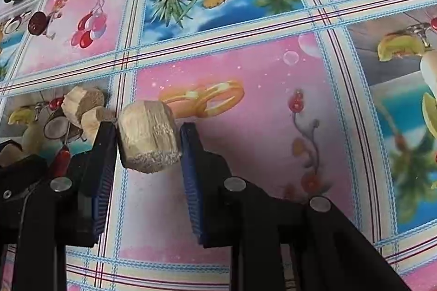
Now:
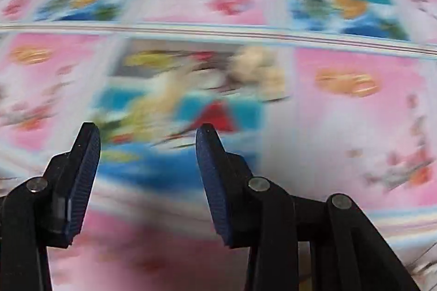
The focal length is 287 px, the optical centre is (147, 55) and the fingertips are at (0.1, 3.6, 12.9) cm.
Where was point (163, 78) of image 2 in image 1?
[27, 134]
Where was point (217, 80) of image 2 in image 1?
[64, 128]
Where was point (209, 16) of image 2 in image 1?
[67, 54]
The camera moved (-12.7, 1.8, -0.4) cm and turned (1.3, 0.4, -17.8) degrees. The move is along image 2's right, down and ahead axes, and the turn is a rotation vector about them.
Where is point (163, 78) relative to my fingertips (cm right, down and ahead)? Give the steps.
Match in image 1: (27, 134)
Lens distortion: too large to triangulate
Depth ≈ 21.6 cm
Right of the camera = (x - centre x) × depth / focal length = (163 - 147) × 21.6 / 287 = 1.2 cm
Down from the camera = (y - centre y) × depth / focal length = (78 - 55) × 21.6 / 287 = 1.7 cm
Offset = (right, down, depth) - fingertips = (1.2, 1.7, 21.6) - (0.1, 3.6, 12.9) = (1.1, -1.9, 8.7) cm
Between the fingers? no
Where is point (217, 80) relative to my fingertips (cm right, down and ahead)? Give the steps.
Match in image 1: (64, 128)
Lens distortion: small
With the camera's turn undone = (64, 128) rotated by (-1.3, -0.4, 17.8) degrees = (42, 106)
Shift in x = 42 - 217 = -175 px
Pixels from centre = 42 - 147 = -105 px
Depth = (focal length × move right - pixels from centre × move ahead) / shift = (287 × (-12.7) - (-105) × (-0.4)) / (-175) = (-3644.9 - 42) / (-175) = -3686.9 / (-175) = 21.1 cm
Right of the camera = (x - centre x) × depth / focal length = (217 - 147) × 21.1 / 287 = 5.1 cm
Down from the camera = (y - centre y) × depth / focal length = (80 - 55) × 21.1 / 287 = 1.8 cm
Offset = (right, down, depth) - fingertips = (5.1, 1.8, 21.1) - (0.1, 3.6, 12.9) = (5.0, -1.8, 8.2) cm
Between the fingers? no
